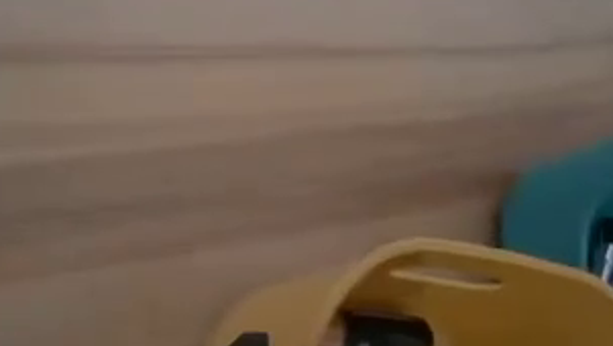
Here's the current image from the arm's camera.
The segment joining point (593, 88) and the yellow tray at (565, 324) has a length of 5.4 inches.
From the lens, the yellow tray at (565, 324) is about 6.7 inches away.
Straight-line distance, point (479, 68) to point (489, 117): 0.7 inches.
